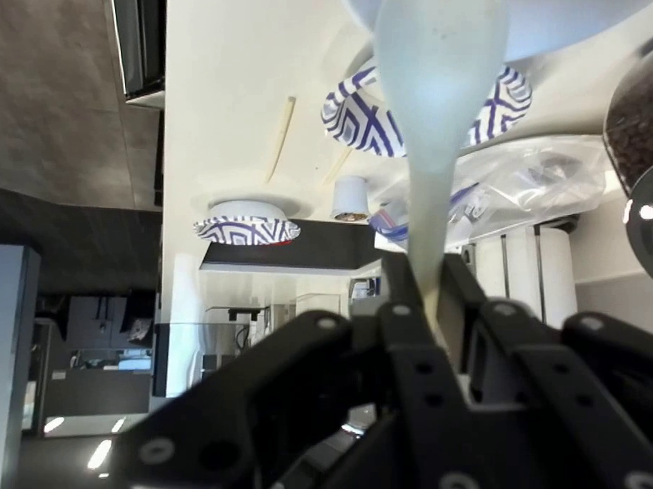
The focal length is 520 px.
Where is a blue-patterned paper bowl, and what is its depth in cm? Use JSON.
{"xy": [246, 222], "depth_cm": 70.0}
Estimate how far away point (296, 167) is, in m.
0.59
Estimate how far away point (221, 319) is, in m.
2.67
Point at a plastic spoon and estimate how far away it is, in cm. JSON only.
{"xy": [442, 15], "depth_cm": 16.4}
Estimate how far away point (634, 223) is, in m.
0.31
